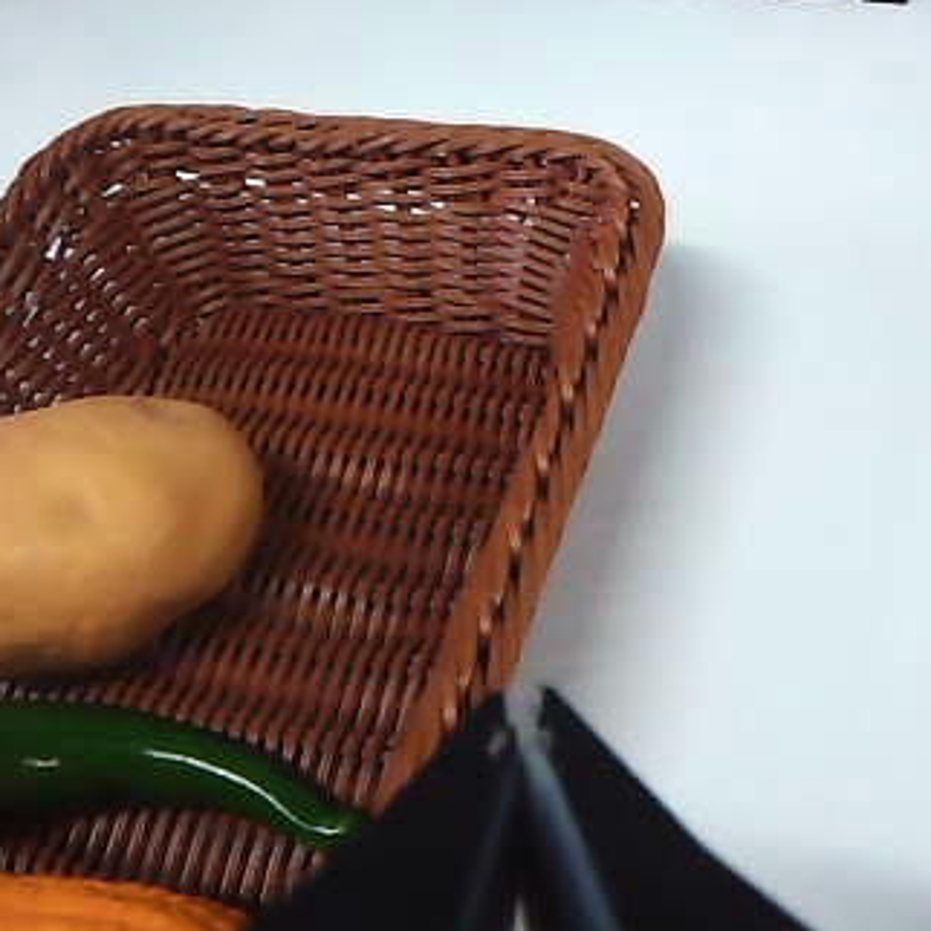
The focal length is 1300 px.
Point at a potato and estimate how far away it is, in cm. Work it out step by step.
Pixel: (67, 527)
Edge pixels: (37, 411), (98, 664)
Apparent size = sqrt((98 - 37)^2 + (664 - 411)^2) = 260 px
Real size ≈ 6.2 cm
Depth = focal length * real size / apparent size = 1300 * 6.2 / 260 = 31.0 cm
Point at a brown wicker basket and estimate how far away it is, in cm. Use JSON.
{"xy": [406, 302], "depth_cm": 39.5}
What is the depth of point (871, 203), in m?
0.420
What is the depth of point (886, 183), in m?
0.425
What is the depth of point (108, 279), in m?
0.398
